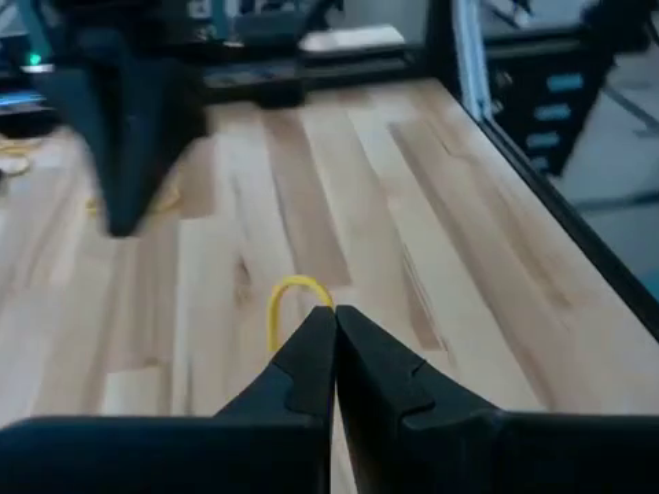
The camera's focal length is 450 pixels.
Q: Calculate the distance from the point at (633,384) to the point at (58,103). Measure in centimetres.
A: 35.4cm.
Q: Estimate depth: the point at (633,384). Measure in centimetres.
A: 28.0cm.
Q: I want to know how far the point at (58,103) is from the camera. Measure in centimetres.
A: 19.8cm.
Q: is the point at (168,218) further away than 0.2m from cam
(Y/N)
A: Y.
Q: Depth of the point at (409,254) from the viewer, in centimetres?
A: 35.5cm.
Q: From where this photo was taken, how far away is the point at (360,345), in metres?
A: 0.083m.
